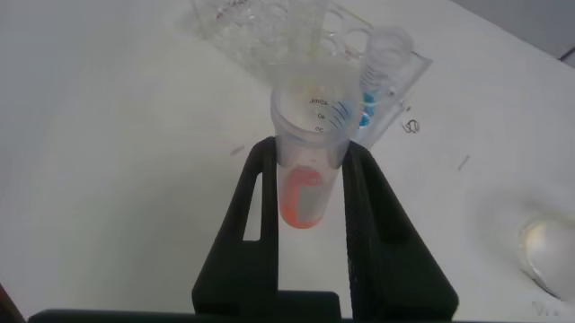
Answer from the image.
The tube at (305, 194) and the spot at pixel (402, 220) are 51 mm apart.
The 3D distance between the spot at pixel (192, 117) and the spot at pixel (93, 222) comes to 140 mm.
The z-distance from the camera to the tube at (305, 194) is 128 mm.
